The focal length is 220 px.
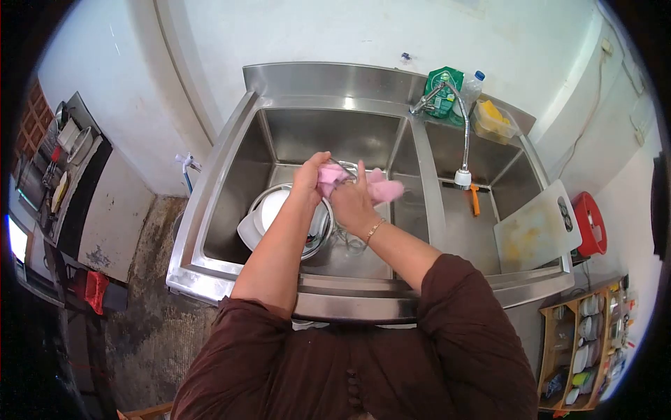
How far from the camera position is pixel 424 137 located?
582 mm

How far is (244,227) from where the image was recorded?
0.59m

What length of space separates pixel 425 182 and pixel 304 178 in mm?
301

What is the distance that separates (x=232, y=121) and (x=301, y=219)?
0.44m

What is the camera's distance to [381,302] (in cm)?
68.8

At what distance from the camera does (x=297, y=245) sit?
14.04 inches

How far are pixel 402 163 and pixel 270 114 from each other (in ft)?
1.90

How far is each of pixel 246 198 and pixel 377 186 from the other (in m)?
0.45

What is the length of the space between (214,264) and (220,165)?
10.07 inches

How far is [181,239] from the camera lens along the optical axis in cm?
38.7

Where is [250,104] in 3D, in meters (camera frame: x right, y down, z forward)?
(-0.303, -0.345, 0.627)

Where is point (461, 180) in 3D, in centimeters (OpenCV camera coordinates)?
(32.5, -6.9, 50.5)

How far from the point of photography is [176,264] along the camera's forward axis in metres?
0.36

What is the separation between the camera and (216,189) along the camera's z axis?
472mm

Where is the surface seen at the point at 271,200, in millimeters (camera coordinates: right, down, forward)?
(-197, -15, 607)

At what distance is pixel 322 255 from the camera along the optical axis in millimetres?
737

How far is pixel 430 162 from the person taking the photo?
536mm
